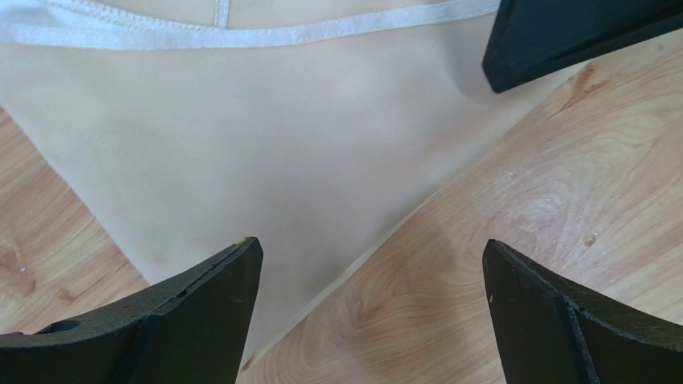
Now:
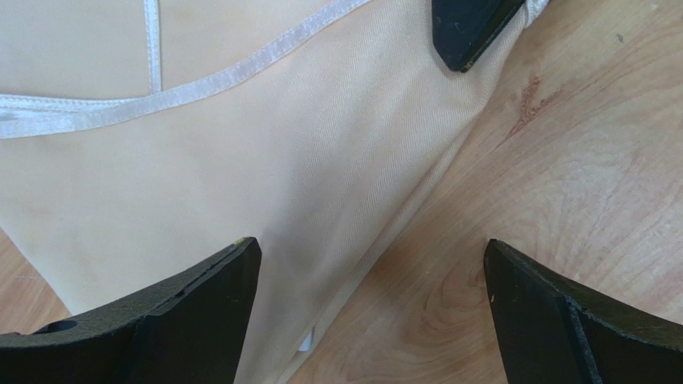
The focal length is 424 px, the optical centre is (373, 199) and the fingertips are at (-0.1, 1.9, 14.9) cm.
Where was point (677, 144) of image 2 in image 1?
out of view
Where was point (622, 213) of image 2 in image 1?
[638, 185]
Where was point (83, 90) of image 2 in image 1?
[132, 0]
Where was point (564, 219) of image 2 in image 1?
[594, 183]
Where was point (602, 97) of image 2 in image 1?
[639, 92]
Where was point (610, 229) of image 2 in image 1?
[628, 196]
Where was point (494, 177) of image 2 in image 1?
[545, 140]
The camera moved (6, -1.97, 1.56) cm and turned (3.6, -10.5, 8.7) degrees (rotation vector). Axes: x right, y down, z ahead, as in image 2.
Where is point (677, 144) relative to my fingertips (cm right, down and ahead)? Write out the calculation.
Same point in image 1: out of view, so can't triangulate
Estimated depth ≈ 14.0 cm
Right of the camera ≈ 10.2 cm
Down from the camera ≈ -1.8 cm
Offset = (right, down, depth) - fingertips = (10.2, -1.8, 14.0) - (-0.1, 1.9, 14.9) = (10.3, -3.7, -0.9) cm
If I closed now, would that point be between the fingertips? no
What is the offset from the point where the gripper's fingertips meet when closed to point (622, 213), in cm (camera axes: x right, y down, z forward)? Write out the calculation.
Same point in image 1: (638, 185)
Lens distortion: small
With the camera's turn undone = (638, 185) rotated by (-3.6, 10.5, -8.7) degrees = (756, 159)
Shift in x = 756 - 622 = 134 px
Pixels from centre = 756 - 373 = 383 px
Depth = (focal length × move right - pixels from centre × move ahead) / shift = (424 × 6 - 383 × 1.56) / 134 = (2544 - 597.48) / 134 = 1946.52 / 134 = 14.5 cm
Right of the camera = (x - centre x) × depth / focal length = (622 - 373) × 14.5 / 424 = 8.5 cm
Down from the camera = (y - centre y) × depth / focal length = (213 - 199) × 14.5 / 424 = 0.5 cm
Offset = (right, down, depth) - fingertips = (8.5, 0.5, 14.5) - (-0.1, 1.9, 14.9) = (8.6, -1.4, -0.4) cm
If I closed now, would that point be between the fingertips? no
